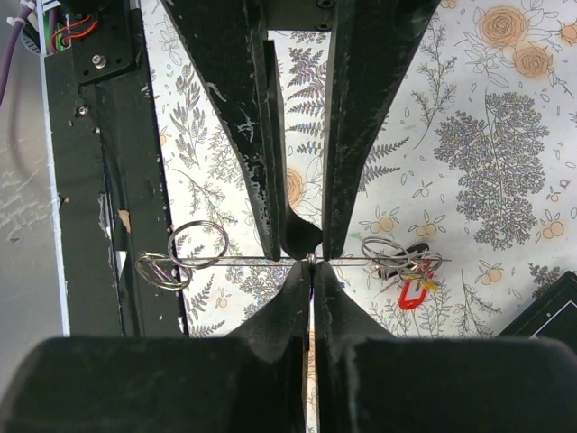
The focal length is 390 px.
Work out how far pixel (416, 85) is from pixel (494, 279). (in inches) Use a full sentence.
The distance of pixel (416, 85) from pixel (494, 279) is about 7.0 in.
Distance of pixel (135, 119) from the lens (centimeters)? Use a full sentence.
From the viewpoint of this photo, pixel (135, 119) is 41.1 cm away.
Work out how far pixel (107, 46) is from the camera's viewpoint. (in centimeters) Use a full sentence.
The z-distance from the camera to pixel (107, 46) is 42.6 cm.
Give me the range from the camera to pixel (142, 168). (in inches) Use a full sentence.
Looking through the camera, pixel (142, 168) is about 15.8 in away.
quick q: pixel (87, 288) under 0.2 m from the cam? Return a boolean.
false
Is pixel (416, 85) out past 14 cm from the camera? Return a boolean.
true
